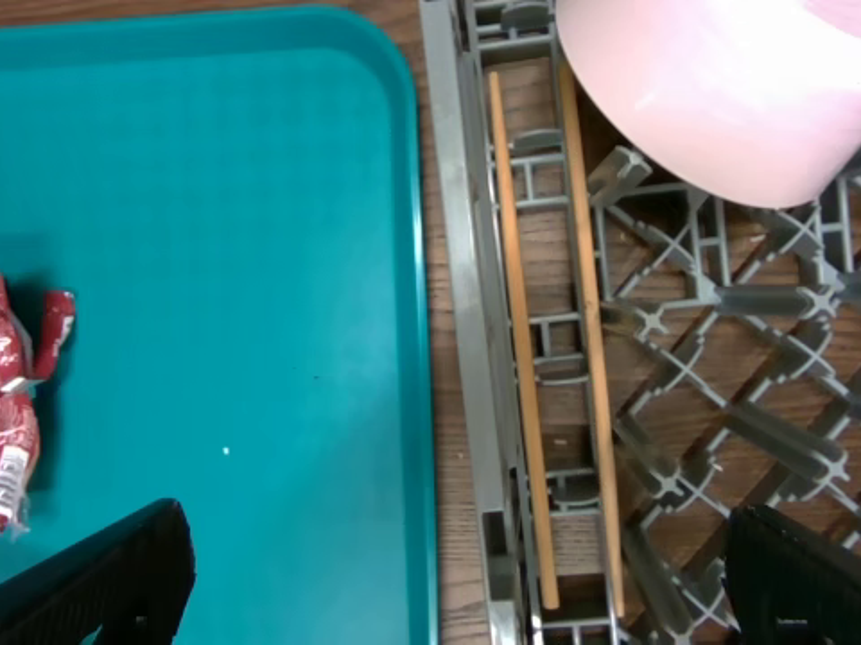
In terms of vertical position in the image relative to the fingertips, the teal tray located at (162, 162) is further up.
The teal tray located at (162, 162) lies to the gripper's left.
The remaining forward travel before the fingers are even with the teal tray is 0.223 metres.
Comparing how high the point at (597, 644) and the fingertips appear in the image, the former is lower.
